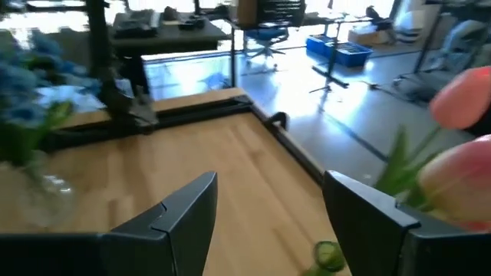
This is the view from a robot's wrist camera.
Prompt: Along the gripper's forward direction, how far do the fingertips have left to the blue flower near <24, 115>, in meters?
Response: 0.192m

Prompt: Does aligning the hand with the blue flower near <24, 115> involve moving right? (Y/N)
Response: N

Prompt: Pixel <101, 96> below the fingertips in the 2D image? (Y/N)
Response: N

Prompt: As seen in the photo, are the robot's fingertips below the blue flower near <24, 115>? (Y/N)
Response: Y

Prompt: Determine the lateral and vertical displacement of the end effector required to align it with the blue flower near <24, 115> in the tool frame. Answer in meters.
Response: left by 0.284m / down by 0.023m

